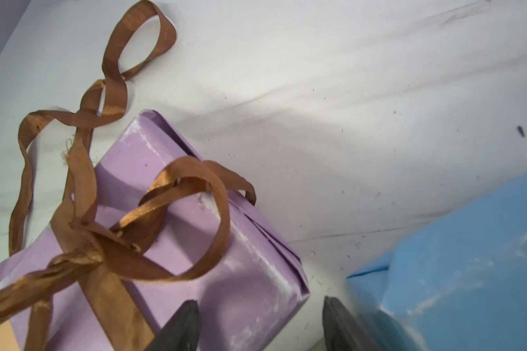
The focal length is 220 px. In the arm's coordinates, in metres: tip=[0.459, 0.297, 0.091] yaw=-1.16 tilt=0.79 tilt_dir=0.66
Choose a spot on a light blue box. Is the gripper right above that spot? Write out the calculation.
Light blue box: pixel (471, 283)
Where the gripper would land: (260, 311)
Offset right in the picture ~ 0.076 m
Offset up in the picture ~ 0.014 m
Picture right, in the arm's axes = (cos(yaw), sin(yaw)) = (cos(-1.16), sin(-1.16)) = (0.399, -0.917)
Picture up, in the arm's axes = (-sin(yaw), cos(yaw)) = (0.917, 0.399)
Move = offset right * picture right + offset up * picture up = 0.076 * (0.399, -0.917) + 0.014 * (0.917, 0.399) = (0.043, -0.064) m
Goal = tip + move = (0.459, 0.297) + (0.043, -0.064) = (0.502, 0.233) m
Length of the move = sqrt(0.043**2 + (-0.064)**2) = 0.077 m
Lined up (within 0.02 m)? 0.077 >= 0.02, so no
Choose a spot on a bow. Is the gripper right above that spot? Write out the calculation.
Bow: pixel (187, 186)
Where the gripper would land: (260, 311)
Offset right in the picture ~ -0.031 m
Offset up in the picture ~ 0.051 m
Picture right, in the arm's axes = (cos(yaw), sin(yaw)) = (cos(-1.16), sin(-1.16)) = (0.399, -0.917)
Picture up, in the arm's axes = (-sin(yaw), cos(yaw)) = (0.917, 0.399)
Move = offset right * picture right + offset up * picture up = -0.031 * (0.399, -0.917) + 0.051 * (0.917, 0.399) = (0.034, 0.049) m
Goal = tip + move = (0.459, 0.297) + (0.034, 0.049) = (0.493, 0.346) m
Length of the move = sqrt(0.034**2 + 0.049**2) = 0.060 m
Lined up (within 0.02 m)? 0.060 >= 0.02, so no
